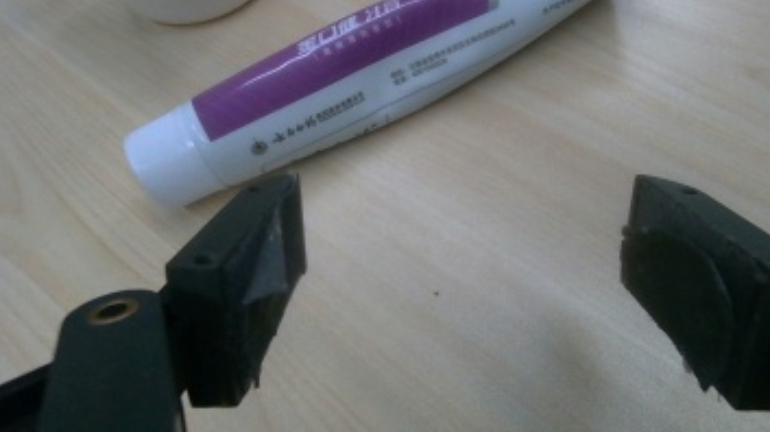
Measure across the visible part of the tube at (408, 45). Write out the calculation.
Actual size ≈ 3.6 cm
Opposite edges: (386, 1), (435, 99)
Size in the image = sqrt((435 - 386)^2 + (99 - 1)^2) = 110 px
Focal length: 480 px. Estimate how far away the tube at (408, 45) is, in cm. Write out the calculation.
Distance from the camera = focal length * actual size / size in the image = 480 * 3.6 / 110 = 15.7 cm
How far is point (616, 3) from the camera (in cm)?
19.4
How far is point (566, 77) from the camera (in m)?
0.176
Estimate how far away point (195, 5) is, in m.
0.196
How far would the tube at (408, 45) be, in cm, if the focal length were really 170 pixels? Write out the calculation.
Distance from the camera = focal length * actual size / size in the image = 170 * 3.6 / 110 = 5.6 cm
